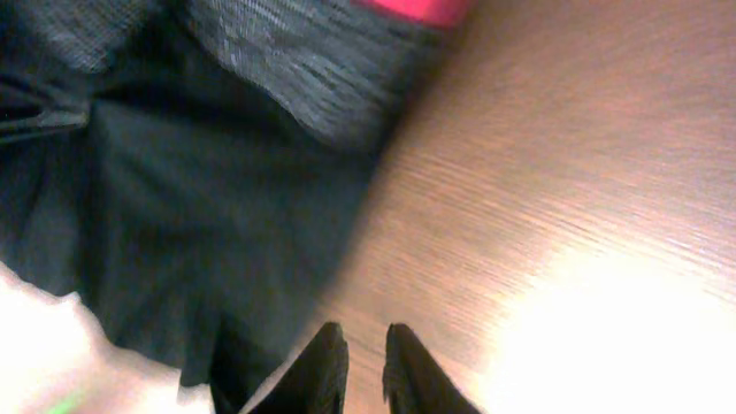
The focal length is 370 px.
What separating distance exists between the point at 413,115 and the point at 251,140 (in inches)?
2.64

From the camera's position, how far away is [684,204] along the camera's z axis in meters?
0.108

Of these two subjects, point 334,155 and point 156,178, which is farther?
point 156,178

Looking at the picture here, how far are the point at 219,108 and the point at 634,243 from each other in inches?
6.20

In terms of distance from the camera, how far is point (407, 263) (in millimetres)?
146

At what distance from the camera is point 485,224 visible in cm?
13.1

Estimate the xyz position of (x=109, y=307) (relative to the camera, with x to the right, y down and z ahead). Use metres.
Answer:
(-0.152, 0.061, 0.220)

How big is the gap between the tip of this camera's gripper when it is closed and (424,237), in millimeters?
56

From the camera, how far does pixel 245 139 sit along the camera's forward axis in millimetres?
152

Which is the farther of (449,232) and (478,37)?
(449,232)

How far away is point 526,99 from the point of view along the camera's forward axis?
11.5cm

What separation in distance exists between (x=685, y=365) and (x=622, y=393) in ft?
0.073

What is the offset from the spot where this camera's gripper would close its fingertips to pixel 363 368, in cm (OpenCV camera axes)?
(0.0, 3.9, 7.5)

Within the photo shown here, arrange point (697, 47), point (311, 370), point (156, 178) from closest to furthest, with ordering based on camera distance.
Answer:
point (311, 370) → point (697, 47) → point (156, 178)

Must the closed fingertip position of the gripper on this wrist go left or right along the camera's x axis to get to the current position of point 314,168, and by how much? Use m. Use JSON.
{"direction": "left", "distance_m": 0.019}

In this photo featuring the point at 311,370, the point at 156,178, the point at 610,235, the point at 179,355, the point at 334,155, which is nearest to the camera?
the point at 311,370

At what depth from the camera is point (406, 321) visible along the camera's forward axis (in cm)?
15.4

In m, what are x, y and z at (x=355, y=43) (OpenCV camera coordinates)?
(-0.003, -0.054, 0.123)

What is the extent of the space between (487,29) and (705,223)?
8.6 cm

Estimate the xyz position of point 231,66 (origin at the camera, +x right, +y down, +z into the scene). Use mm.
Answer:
(-51, -54, 144)

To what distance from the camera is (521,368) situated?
5.59 inches

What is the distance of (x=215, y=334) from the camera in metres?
0.195

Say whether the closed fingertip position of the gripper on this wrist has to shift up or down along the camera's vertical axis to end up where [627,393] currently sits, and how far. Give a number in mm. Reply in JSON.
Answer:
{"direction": "down", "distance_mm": 32}

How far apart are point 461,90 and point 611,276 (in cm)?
7.8

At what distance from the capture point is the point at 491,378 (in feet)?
0.486

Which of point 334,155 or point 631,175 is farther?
point 334,155

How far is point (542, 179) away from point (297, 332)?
0.127 m
